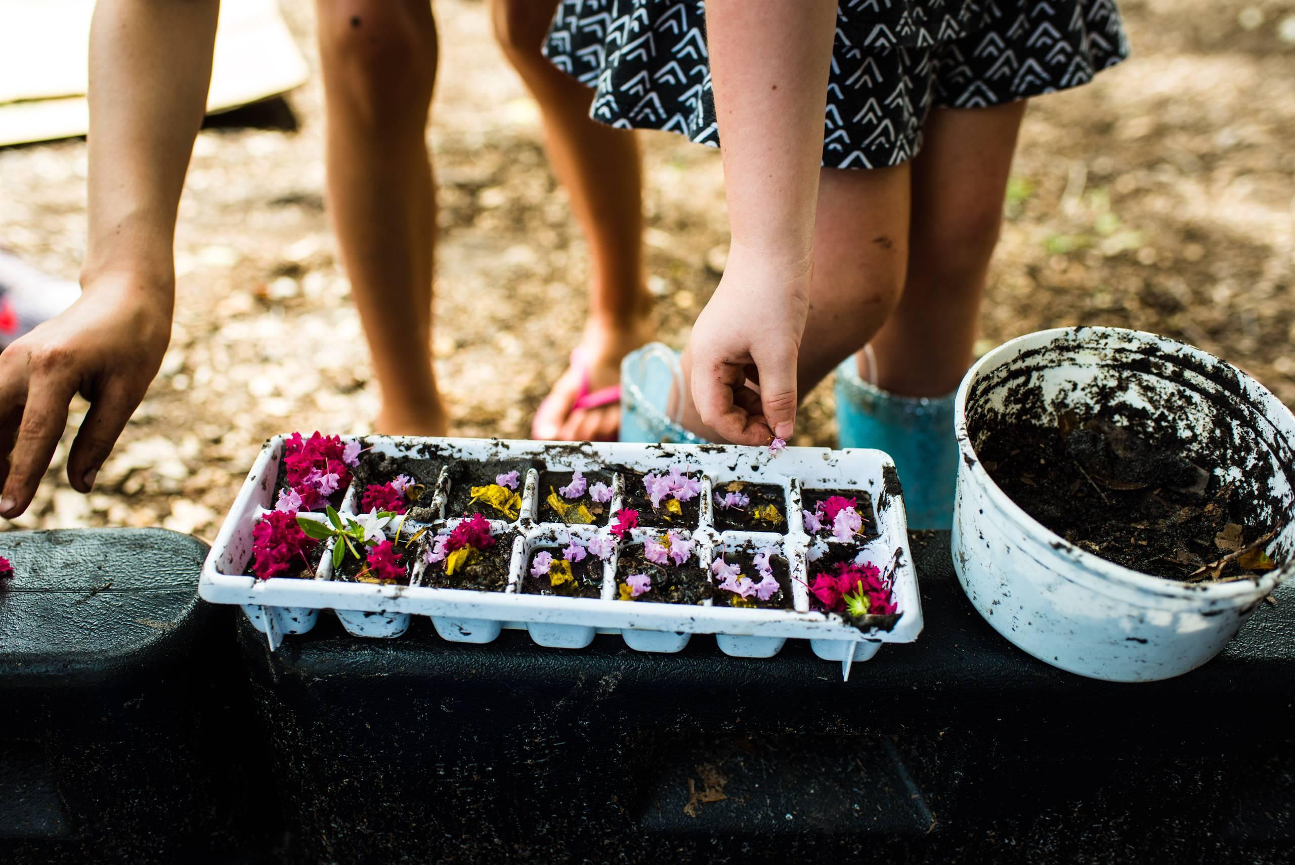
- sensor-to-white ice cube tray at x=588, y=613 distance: 467 mm
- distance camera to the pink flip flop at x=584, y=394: 873 mm
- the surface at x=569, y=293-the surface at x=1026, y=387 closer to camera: the surface at x=1026, y=387
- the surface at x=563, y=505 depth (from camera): 534 mm
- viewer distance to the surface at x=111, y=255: 532 mm
